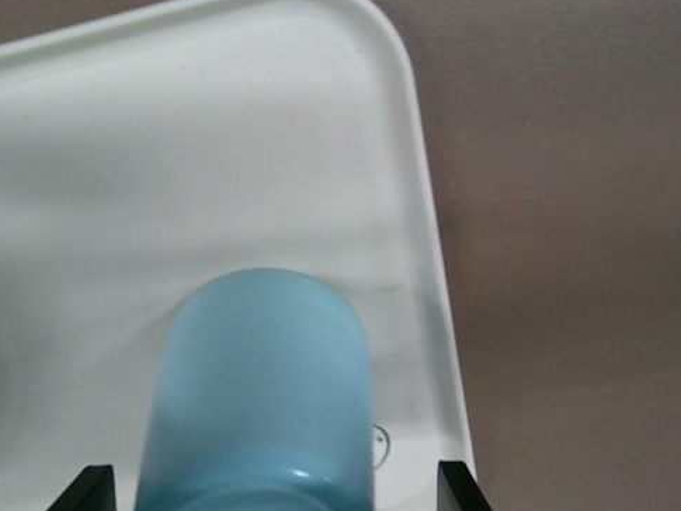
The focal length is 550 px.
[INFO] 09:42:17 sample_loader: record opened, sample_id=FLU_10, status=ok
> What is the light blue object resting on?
The light blue object is resting on a white tray.
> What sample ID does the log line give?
The log line gives the sample ID FLU_10.
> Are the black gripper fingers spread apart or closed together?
Spread apart
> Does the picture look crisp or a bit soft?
The picture looks a bit soft and grainy.
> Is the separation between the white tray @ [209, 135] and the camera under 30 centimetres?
Yes
